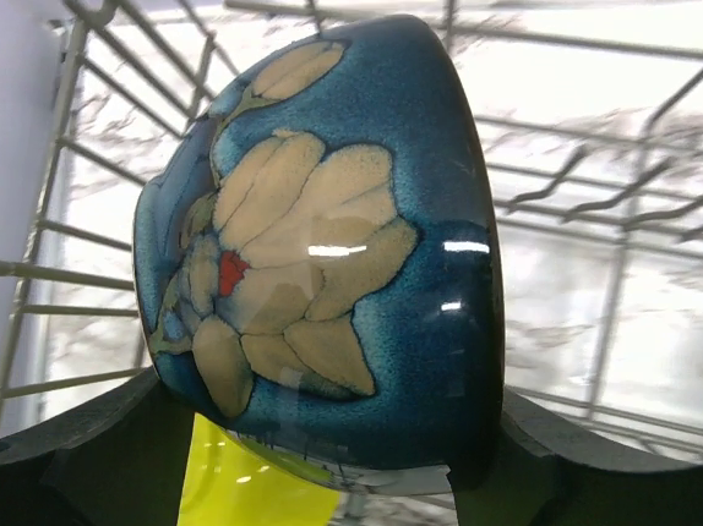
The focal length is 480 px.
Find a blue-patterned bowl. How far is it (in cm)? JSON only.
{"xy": [319, 281], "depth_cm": 8.2}
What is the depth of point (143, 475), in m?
0.10
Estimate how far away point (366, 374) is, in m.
0.08
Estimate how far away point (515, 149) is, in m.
0.30
